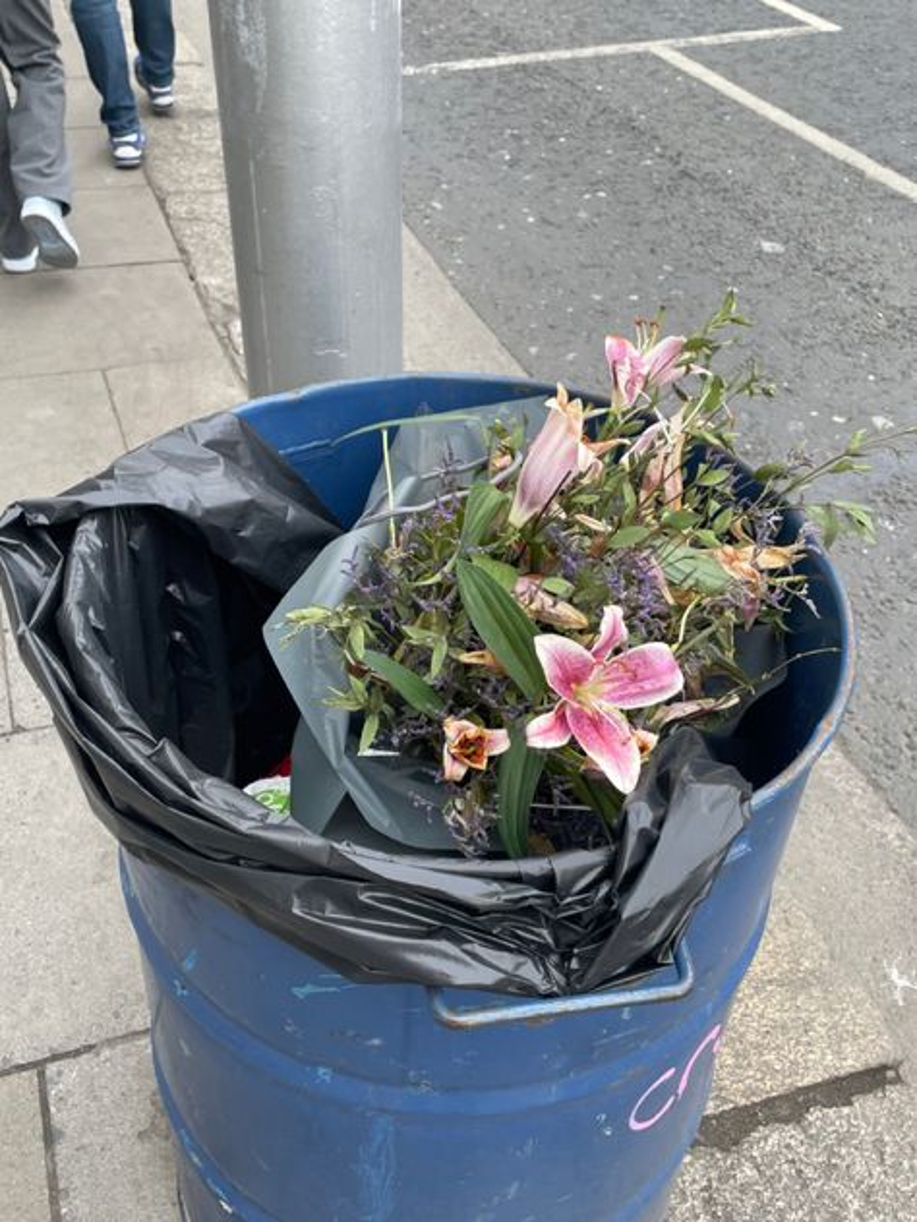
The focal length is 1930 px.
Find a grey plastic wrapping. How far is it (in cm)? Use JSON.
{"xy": [320, 660], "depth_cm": 144.5}
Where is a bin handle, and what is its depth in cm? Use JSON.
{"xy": [567, 1004], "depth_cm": 124.8}
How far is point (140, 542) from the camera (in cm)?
154.3
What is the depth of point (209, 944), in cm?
137.2
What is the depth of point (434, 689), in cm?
138.0
